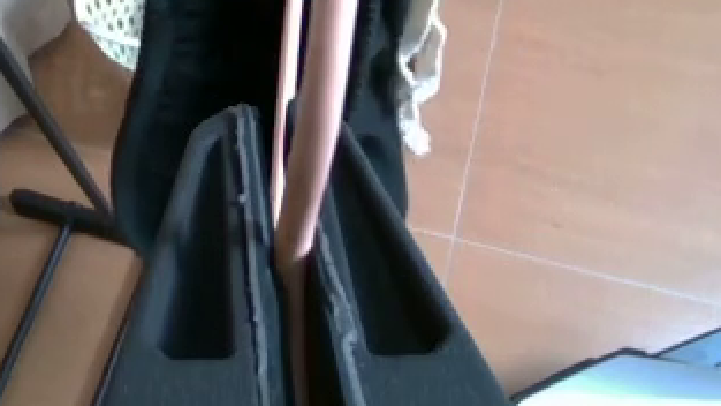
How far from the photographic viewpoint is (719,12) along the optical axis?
4.791ft

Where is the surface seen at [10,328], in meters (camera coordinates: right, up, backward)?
(-0.575, -0.210, -1.169)

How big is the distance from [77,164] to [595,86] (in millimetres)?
896

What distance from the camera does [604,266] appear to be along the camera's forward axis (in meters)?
1.255

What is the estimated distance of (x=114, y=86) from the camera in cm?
136.7

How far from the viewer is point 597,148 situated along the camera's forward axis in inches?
52.86

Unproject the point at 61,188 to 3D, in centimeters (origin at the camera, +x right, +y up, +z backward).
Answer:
(-53.2, 2.6, -127.2)

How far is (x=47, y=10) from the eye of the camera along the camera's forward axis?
4.245 ft

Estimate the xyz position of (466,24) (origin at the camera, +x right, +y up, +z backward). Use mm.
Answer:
(189, 334, -1448)

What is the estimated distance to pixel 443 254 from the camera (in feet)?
4.113

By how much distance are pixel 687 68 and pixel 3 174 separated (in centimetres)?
122.0

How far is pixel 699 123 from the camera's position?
1.369m

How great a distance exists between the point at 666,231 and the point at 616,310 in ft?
0.526

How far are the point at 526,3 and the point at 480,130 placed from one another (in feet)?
0.956

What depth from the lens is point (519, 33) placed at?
144.0cm

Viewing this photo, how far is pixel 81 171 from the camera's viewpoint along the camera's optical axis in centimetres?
102.0
